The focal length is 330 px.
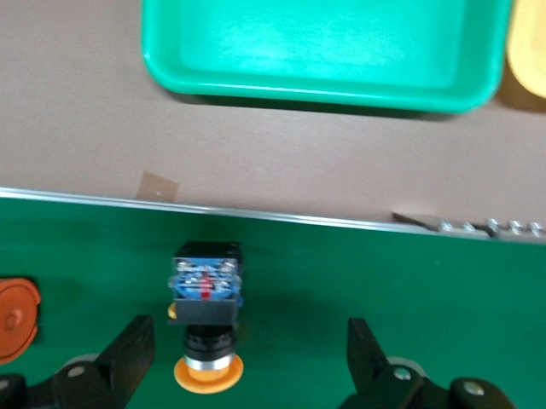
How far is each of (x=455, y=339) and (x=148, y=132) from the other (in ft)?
0.85

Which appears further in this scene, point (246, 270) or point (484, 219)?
point (484, 219)

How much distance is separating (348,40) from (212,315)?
0.22 metres

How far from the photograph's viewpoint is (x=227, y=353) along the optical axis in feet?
0.54

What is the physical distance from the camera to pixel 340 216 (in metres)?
0.27

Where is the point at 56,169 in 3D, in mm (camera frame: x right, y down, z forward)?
(-171, -28, 256)

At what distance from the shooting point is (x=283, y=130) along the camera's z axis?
0.26 meters

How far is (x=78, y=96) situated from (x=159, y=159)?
0.08 meters

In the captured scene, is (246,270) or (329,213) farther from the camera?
(329,213)

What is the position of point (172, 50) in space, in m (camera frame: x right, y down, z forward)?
(-0.074, -0.113, 0.237)

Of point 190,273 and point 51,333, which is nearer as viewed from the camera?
point 190,273

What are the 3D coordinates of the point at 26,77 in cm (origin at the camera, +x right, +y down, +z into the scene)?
(-18.7, -9.7, 24.6)

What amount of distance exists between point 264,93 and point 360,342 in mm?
172

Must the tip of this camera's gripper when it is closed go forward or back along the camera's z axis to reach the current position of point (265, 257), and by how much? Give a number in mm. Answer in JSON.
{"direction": "forward", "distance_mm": 34}

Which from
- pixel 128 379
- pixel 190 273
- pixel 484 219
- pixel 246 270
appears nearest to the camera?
pixel 128 379

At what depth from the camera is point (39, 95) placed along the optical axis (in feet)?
0.81

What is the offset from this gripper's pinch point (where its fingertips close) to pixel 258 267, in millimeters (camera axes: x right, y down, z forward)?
(1, -23, 35)

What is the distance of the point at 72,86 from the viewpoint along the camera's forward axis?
0.25 m

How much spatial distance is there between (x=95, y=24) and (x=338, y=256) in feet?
0.79

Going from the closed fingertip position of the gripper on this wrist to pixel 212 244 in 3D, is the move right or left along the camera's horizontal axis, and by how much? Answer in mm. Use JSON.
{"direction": "left", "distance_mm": 25}

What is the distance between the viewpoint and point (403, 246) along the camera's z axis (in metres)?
0.20

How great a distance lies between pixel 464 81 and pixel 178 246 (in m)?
0.24

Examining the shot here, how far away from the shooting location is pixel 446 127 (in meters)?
0.26

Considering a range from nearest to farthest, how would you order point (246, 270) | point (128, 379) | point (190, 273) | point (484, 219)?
point (128, 379), point (190, 273), point (246, 270), point (484, 219)

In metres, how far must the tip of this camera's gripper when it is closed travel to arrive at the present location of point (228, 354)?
0.02

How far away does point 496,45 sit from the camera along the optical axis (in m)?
0.23

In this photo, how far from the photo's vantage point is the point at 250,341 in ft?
0.67
